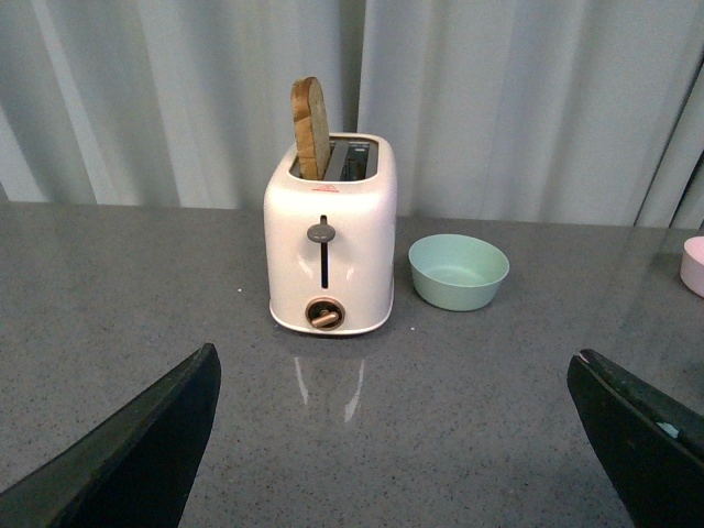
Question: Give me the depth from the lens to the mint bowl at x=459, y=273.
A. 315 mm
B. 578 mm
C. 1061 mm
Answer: B

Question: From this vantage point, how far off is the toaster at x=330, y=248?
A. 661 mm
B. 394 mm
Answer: B

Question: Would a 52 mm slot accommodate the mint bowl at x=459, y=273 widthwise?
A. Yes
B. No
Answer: B

